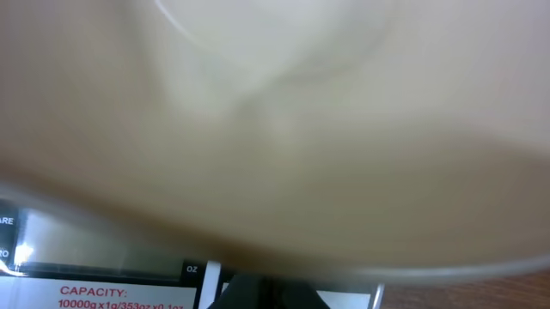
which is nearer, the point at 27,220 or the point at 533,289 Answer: the point at 27,220
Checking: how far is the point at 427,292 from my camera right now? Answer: 152 mm
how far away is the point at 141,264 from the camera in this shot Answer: 98 mm
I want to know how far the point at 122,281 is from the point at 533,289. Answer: 235 mm
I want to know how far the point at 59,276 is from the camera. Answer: 92 mm
